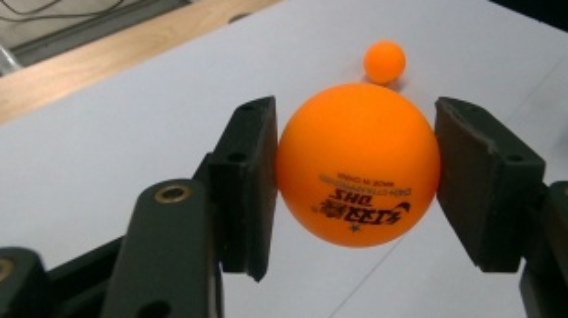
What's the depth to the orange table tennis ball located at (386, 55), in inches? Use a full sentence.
The orange table tennis ball located at (386, 55) has a depth from the camera of 14.2 inches.

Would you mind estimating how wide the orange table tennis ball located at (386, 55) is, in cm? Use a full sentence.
The breadth of the orange table tennis ball located at (386, 55) is about 4.0 centimetres.

